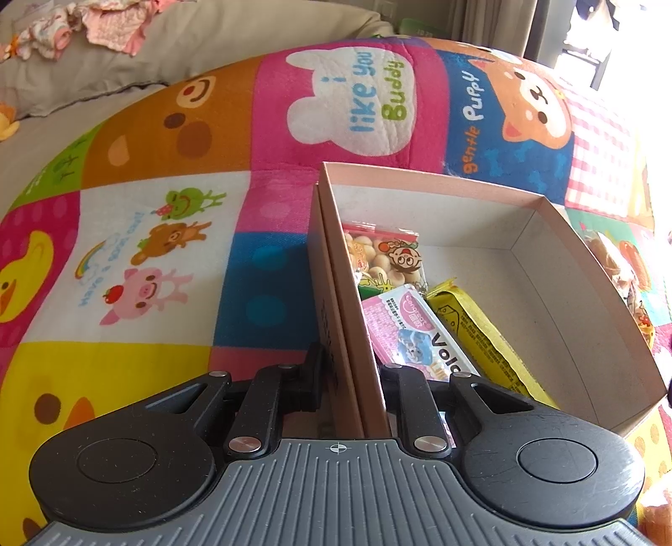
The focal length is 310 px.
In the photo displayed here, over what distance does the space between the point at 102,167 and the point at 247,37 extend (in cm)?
67.1

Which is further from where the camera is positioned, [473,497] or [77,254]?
[77,254]

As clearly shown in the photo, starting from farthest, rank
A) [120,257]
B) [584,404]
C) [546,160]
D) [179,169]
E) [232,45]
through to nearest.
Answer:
1. [232,45]
2. [546,160]
3. [179,169]
4. [120,257]
5. [584,404]

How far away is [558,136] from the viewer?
29.9 centimetres

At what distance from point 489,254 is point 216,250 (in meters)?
0.221

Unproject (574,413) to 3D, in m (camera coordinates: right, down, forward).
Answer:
(0.158, 0.091, 0.151)

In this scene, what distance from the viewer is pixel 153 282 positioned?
191mm

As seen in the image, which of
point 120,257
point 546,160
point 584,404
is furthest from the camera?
point 546,160

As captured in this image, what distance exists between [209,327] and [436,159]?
0.880ft

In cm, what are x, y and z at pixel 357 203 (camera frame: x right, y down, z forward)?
(1.3, -4.9, 20.6)

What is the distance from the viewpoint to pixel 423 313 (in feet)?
0.547

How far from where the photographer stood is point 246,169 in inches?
11.12

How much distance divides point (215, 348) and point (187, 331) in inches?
0.86

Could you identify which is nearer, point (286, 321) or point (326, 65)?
point (286, 321)

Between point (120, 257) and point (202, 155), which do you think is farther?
point (202, 155)

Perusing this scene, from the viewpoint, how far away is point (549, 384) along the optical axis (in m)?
0.172

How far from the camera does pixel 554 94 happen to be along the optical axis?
29.5cm

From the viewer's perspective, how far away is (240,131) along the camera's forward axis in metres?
0.267

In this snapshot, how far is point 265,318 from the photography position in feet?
0.581

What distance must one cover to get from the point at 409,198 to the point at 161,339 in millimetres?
182

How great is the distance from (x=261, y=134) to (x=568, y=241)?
28.1cm

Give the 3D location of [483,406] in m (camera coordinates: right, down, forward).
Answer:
(0.037, 0.033, 0.070)

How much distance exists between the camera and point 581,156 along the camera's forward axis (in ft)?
1.021
